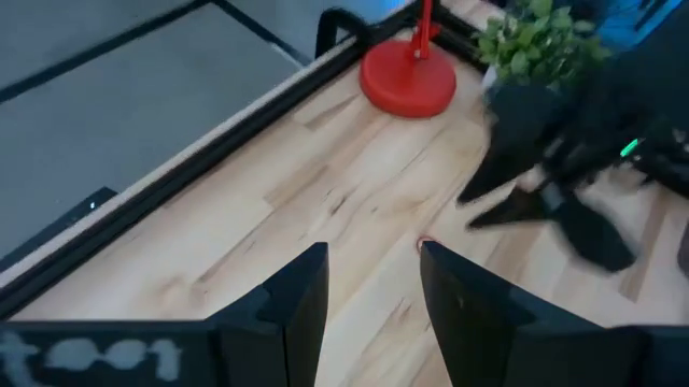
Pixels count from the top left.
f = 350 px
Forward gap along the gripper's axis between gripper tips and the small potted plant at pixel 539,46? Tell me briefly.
36.9 centimeters ahead.
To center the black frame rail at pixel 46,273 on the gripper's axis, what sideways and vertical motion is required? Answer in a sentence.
To center the black frame rail at pixel 46,273 on the tool axis, the gripper moves 30.3 centimeters left and 12.9 centimeters down.
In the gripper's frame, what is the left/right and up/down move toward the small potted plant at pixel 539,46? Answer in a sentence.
It's 22.7 centimeters right and 8.5 centimeters up in the gripper's frame.
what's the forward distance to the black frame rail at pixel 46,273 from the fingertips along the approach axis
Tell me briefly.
Around 19.2 centimeters forward.
